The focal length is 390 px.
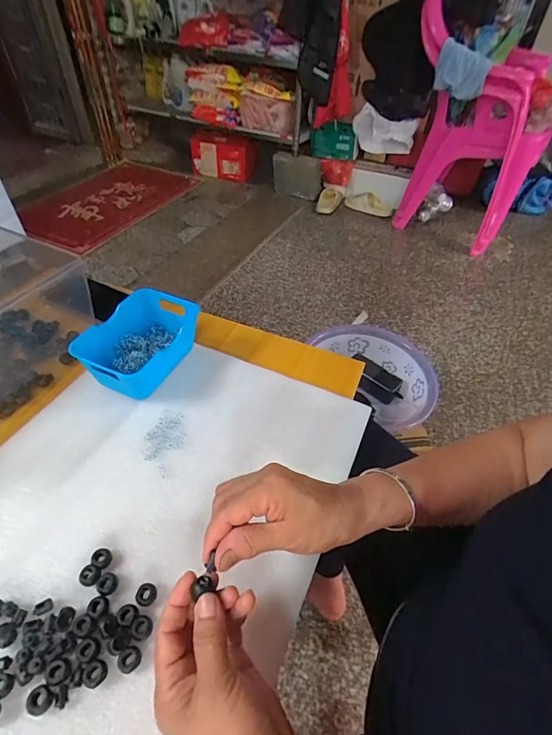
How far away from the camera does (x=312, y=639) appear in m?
0.753

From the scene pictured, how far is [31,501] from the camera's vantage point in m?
0.403

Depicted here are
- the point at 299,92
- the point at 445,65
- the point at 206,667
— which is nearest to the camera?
the point at 206,667

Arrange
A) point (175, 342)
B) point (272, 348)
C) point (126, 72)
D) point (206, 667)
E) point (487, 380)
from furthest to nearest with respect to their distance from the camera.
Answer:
point (126, 72) → point (487, 380) → point (272, 348) → point (175, 342) → point (206, 667)

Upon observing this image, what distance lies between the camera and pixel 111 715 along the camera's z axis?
291 millimetres

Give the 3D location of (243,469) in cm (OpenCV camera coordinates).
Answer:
(-3.7, 11.6, 43.6)

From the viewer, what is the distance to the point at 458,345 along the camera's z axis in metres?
1.351

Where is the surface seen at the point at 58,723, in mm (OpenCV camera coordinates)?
(-162, 265, 287)

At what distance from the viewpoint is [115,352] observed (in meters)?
0.521

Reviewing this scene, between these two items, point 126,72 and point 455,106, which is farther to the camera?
point 126,72

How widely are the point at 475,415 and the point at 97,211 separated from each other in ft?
6.125

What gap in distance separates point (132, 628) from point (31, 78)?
9.362 ft

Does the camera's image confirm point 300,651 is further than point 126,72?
No

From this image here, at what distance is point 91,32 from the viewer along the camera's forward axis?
6.448ft

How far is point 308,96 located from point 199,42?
61.4cm

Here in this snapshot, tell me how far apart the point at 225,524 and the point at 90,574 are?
0.523 feet

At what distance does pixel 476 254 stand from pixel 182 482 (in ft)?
5.987

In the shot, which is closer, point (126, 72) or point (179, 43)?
point (179, 43)

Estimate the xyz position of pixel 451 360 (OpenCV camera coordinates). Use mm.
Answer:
(591, -25, 1295)

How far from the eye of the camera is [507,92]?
1.463 meters

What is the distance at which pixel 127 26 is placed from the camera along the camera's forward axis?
6.435 feet

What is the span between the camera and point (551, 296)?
159.0 cm

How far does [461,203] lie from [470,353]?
1.056 m
